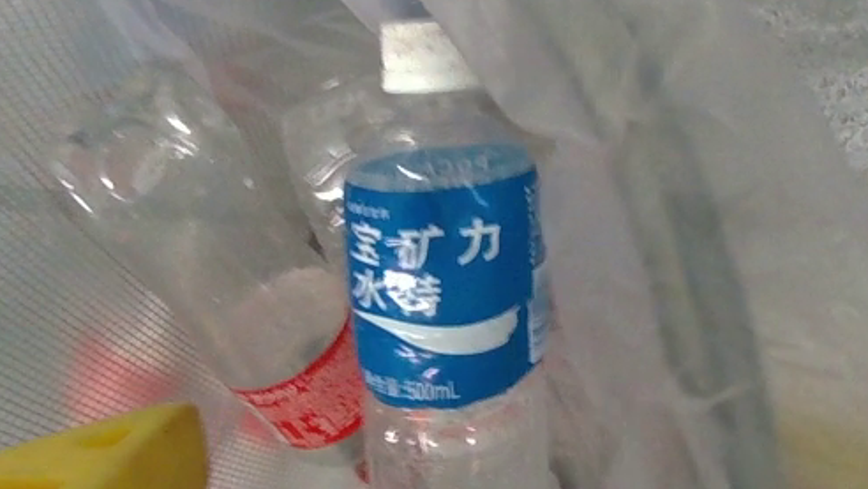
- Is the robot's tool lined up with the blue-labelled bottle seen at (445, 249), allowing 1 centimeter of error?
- nope
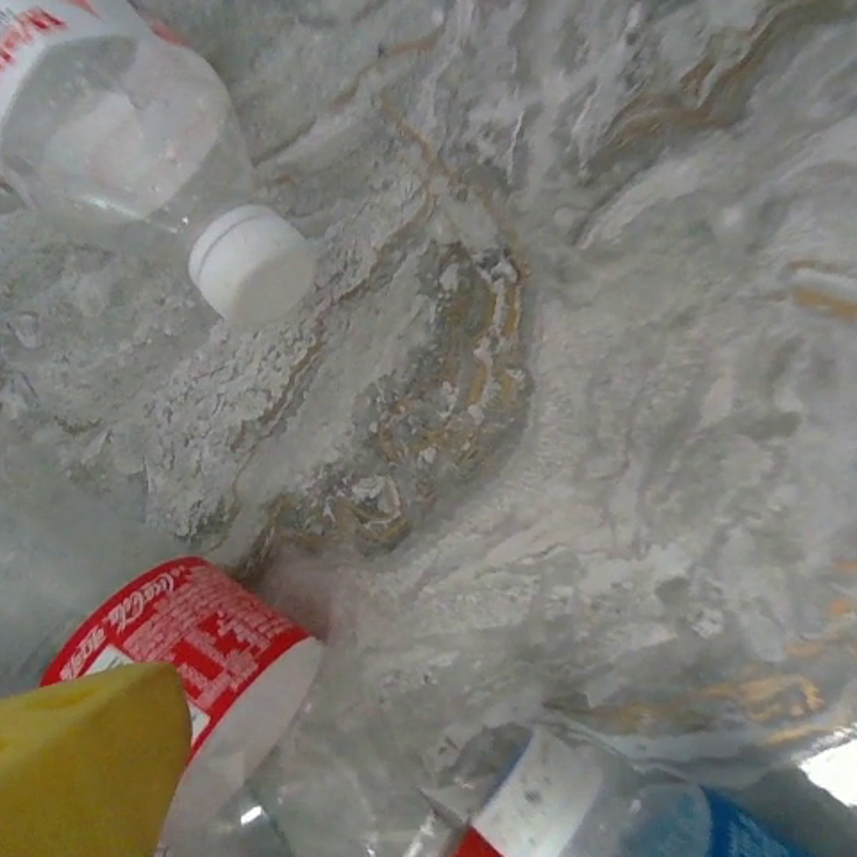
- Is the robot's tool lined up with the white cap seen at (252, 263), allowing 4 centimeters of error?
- nope
